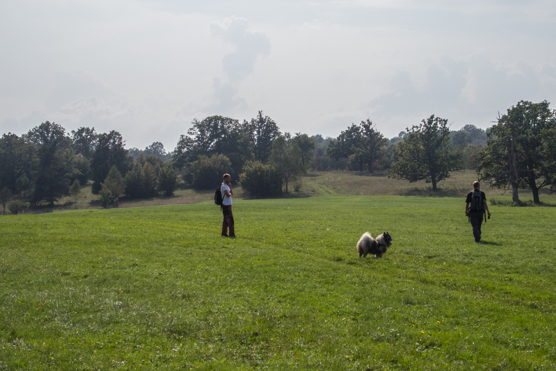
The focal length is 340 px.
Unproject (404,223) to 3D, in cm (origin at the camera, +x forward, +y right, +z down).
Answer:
(2581, 964, 290)

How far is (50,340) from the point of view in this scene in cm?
642

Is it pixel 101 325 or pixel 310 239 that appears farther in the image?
pixel 310 239

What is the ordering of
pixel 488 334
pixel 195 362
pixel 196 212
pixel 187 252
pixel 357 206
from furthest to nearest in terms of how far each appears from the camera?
pixel 357 206 → pixel 196 212 → pixel 187 252 → pixel 488 334 → pixel 195 362

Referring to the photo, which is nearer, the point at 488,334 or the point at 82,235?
the point at 488,334

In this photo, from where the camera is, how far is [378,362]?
616 cm

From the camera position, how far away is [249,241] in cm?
1761

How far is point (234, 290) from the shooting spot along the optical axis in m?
9.77

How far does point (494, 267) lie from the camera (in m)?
12.6

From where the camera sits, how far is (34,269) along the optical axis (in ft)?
35.5

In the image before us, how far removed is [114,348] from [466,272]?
37.5ft

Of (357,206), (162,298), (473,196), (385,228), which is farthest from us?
(357,206)

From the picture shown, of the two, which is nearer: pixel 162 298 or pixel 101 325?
pixel 101 325

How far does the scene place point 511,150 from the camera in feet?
155

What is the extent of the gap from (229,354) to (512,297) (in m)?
8.15

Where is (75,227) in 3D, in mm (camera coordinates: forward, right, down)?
(19859, -11904, 2467)

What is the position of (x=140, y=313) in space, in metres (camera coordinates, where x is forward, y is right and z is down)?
(7.90, -3.22, 2.99)

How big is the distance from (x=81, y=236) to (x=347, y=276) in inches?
527

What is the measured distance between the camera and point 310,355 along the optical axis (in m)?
6.36

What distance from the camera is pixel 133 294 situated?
9203mm

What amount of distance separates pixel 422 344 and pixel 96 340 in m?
6.40

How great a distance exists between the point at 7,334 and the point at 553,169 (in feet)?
194

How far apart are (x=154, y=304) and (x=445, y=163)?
3197 inches
